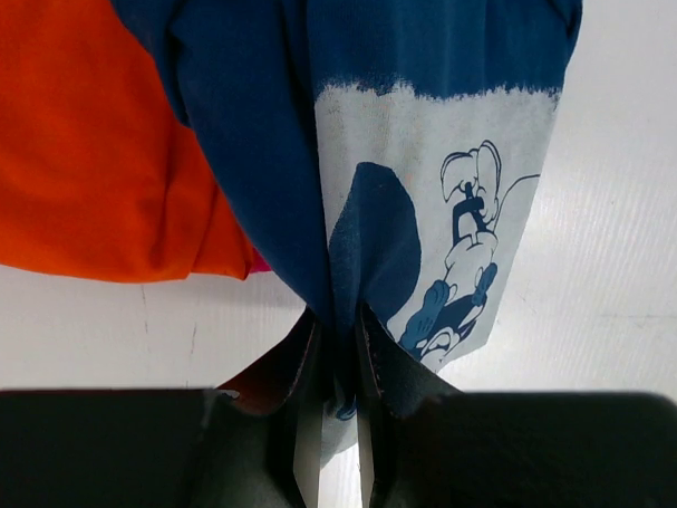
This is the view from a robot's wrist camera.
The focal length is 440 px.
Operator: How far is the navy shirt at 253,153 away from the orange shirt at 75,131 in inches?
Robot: Roughly 4.8 in in a straight line.
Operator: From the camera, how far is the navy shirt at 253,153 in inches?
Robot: Depth: 5.0 in.
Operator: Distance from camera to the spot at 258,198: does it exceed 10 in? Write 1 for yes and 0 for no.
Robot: 0
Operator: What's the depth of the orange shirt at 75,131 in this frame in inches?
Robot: The camera is 7.8 in from the orange shirt at 75,131.
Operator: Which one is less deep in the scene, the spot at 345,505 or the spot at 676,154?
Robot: The spot at 676,154 is the nearer one.
